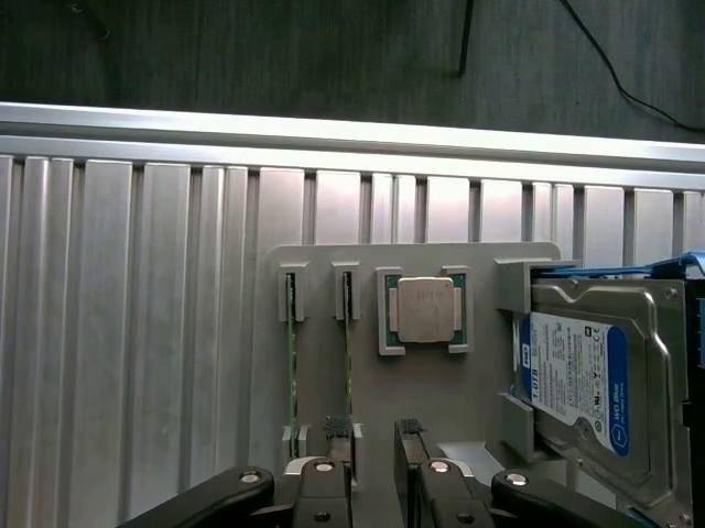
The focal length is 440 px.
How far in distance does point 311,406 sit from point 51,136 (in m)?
0.26

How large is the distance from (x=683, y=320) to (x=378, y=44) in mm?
1202

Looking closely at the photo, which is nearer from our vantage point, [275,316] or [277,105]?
[275,316]

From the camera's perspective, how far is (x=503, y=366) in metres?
0.31

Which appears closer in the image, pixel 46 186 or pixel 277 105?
pixel 46 186

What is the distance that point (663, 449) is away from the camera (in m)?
0.17

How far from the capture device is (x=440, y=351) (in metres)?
0.30

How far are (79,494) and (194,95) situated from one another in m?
1.06

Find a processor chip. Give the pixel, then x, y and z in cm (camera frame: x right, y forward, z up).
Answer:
[425,309], at (4.9, 29.0, -2.7)

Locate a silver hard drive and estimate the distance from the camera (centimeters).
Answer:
(583,373), 22.2 centimeters

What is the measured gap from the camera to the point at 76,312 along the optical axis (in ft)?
0.96

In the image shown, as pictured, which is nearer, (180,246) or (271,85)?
(180,246)

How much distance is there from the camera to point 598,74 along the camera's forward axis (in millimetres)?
1244

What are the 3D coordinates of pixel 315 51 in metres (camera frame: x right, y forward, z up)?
(-0.097, 1.164, 0.589)

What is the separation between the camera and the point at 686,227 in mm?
329

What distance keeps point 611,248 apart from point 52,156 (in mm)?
407

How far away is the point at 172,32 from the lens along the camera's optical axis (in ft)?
3.73

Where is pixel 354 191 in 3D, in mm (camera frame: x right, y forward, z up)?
(2, 309, 55)

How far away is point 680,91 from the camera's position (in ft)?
4.14

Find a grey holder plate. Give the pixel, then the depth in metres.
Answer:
[320,274], 0.300 metres
